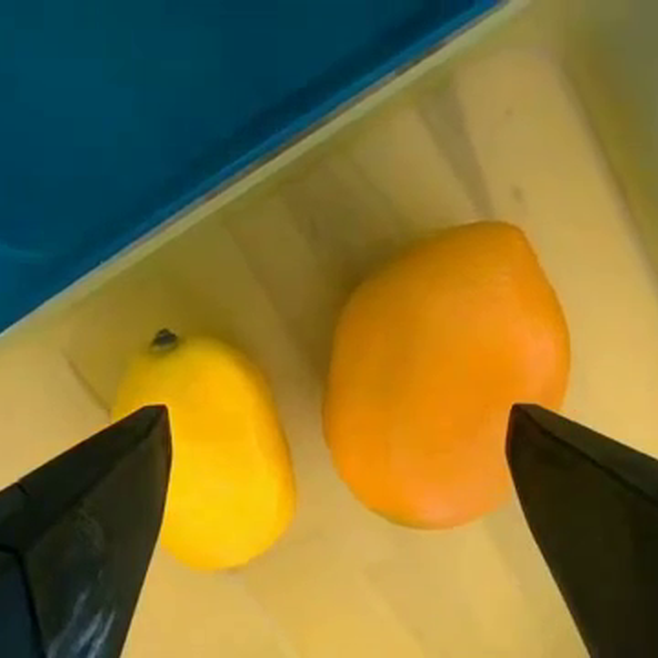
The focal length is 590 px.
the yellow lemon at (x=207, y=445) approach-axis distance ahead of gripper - 28 mm.
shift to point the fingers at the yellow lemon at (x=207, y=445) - Left by 30 mm and down by 19 mm.
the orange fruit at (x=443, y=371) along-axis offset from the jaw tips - 17 mm.
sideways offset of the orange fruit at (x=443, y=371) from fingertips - Right by 22 mm.
